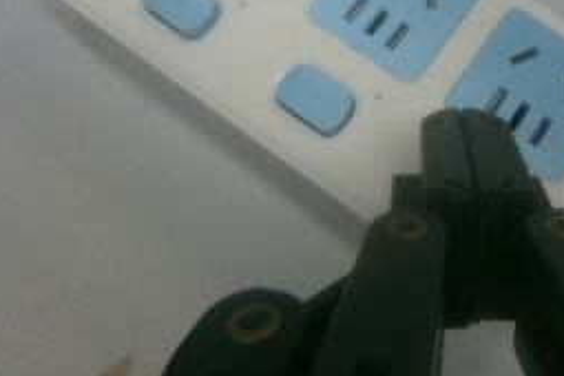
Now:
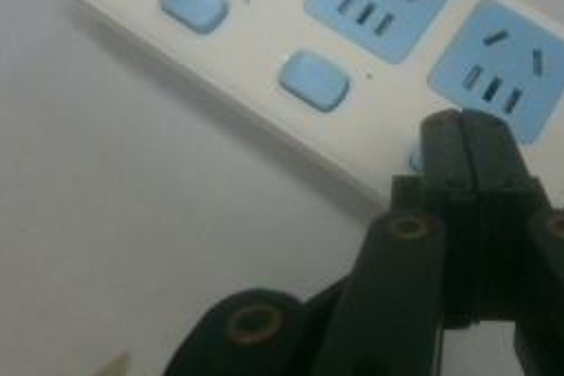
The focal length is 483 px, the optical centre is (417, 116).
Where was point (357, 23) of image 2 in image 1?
[366, 33]
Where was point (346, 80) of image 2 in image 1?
[351, 101]
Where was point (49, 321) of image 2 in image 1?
[17, 351]
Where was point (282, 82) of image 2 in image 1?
[278, 101]
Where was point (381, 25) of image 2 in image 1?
[394, 37]
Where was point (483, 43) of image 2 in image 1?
[509, 61]
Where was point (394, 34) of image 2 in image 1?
[409, 47]
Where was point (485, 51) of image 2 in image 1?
[512, 72]
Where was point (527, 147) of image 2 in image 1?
[555, 185]
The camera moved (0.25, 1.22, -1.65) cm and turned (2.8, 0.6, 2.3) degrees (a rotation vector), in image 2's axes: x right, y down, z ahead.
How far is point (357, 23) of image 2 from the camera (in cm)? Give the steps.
Match in image 1: (366, 33)
Lens distortion: small
Corrected for the turn = (366, 33) rotated by (-2.8, -0.6, -2.3) degrees = (358, 59)
Disparity in y = 59 − 23 = 36 px
Pixels from centre = 59 − 116 = -57 px
Depth = (focal length × move down − pixels from centre × move ahead) ÷ disparity = (483 × 1.22 − (-57) × (-1.65)) ÷ 36 = (589.26 − 94.05) ÷ 36 = 495.21 ÷ 36 = 13.8 cm
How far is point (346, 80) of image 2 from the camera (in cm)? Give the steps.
Match in image 1: (351, 101)
Lens distortion: small
Corrected for the turn = (351, 101) rotated by (-2.8, -0.6, -2.3) degrees = (346, 127)
Disparity in y = 127 − 80 = 47 px
Pixels from centre = 127 − 116 = 11 px
Depth = (focal length × move down − pixels from centre × move ahead) ÷ disparity = (483 × 1.22 − 11 × (-1.65)) ÷ 47 = (589.26 − (-18.15)) ÷ 47 = 607.41 ÷ 47 = 12.9 cm
